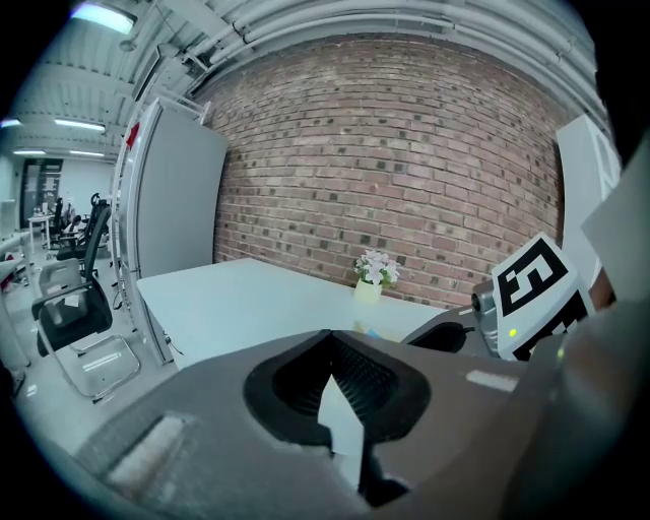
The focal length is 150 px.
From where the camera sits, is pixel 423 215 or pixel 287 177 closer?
pixel 423 215

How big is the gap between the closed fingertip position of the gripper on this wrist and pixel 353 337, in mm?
20

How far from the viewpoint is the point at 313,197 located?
709 mm

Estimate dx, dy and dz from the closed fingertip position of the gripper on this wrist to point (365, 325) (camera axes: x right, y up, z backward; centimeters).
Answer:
(10.4, -14.6, -30.8)

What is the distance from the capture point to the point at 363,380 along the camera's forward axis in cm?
6.7

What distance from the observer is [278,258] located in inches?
31.70

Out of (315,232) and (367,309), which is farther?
(315,232)

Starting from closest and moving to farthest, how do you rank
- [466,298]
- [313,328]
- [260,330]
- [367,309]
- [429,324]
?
[429,324] → [260,330] → [313,328] → [367,309] → [466,298]

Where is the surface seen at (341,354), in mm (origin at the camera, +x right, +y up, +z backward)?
(10, -63, -89)

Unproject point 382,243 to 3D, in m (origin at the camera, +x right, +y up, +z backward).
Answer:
(0.244, 0.062, -0.648)

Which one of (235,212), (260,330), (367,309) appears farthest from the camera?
(235,212)

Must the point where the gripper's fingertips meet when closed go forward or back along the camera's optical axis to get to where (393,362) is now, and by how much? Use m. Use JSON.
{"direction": "back", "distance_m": 0.052}

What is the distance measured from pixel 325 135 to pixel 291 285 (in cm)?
73.9

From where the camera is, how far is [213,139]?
0.65 meters

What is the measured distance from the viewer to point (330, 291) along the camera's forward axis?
60.2 centimetres

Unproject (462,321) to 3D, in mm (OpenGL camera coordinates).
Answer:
(146, -69, -125)

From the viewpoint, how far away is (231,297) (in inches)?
16.57

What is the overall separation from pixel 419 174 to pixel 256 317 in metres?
0.81

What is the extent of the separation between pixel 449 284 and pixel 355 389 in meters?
0.74

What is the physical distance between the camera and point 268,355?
6.4cm

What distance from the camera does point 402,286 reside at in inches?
25.41

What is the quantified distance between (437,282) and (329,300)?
0.49 metres

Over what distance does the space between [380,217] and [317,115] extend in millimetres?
651

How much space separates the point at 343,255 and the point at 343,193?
285 mm

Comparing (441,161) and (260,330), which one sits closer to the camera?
(260,330)

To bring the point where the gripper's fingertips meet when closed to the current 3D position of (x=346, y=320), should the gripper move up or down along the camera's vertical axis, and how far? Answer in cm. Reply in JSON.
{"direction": "down", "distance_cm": 13.3}

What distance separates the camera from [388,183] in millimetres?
605
